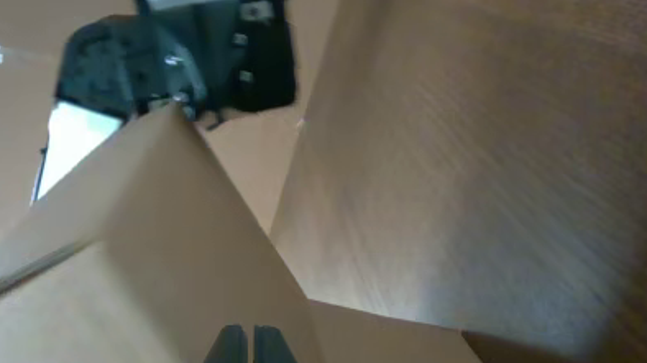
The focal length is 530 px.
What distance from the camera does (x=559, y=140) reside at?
0.28 metres

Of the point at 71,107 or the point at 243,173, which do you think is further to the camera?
the point at 243,173

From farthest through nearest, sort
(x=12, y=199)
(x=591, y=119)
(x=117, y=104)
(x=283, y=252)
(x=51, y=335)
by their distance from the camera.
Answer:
(x=12, y=199) → (x=283, y=252) → (x=117, y=104) → (x=591, y=119) → (x=51, y=335)

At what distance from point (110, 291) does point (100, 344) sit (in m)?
0.01

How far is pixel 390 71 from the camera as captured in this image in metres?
0.56

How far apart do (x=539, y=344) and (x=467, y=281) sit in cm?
7.4

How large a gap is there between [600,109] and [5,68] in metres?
0.90

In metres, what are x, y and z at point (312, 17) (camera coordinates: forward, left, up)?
(0.905, 0.020, 0.282)

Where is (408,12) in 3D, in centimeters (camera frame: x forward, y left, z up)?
(54.2, -8.4, 17.0)

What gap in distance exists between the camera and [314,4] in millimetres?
896

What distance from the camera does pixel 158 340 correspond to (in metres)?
0.10

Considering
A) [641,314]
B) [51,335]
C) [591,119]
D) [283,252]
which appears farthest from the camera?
[283,252]

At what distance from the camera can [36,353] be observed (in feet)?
0.32

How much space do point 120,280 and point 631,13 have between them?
0.831 ft

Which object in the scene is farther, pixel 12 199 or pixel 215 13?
pixel 12 199

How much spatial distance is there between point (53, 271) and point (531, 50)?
0.30 metres

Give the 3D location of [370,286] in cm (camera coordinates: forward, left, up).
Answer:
(48.7, -4.0, -9.2)

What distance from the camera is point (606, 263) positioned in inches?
9.46

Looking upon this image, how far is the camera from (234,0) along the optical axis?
0.29 m

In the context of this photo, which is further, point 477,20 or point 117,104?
point 477,20

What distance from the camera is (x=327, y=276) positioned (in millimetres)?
612

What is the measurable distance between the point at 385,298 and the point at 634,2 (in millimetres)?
278

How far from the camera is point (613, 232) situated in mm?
241
